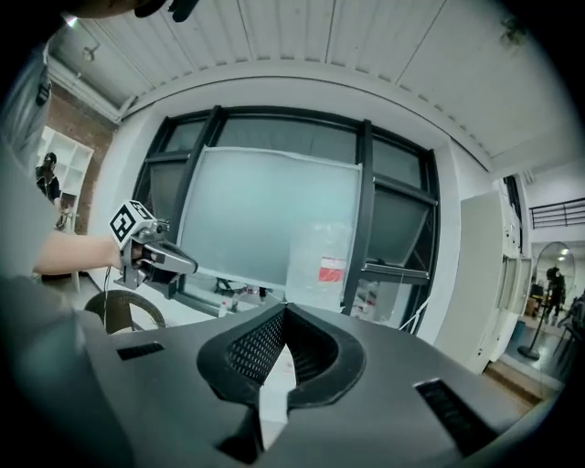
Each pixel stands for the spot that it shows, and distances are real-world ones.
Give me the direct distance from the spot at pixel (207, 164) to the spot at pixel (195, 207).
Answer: Looks like 44.1 centimetres.
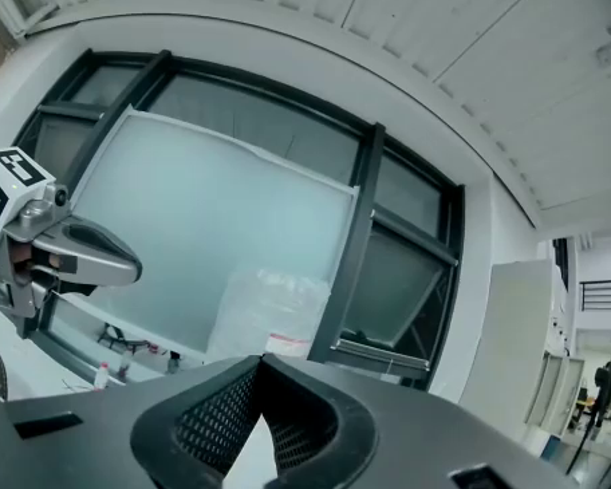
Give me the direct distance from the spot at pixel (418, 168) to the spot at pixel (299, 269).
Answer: Looks like 128.6 centimetres.
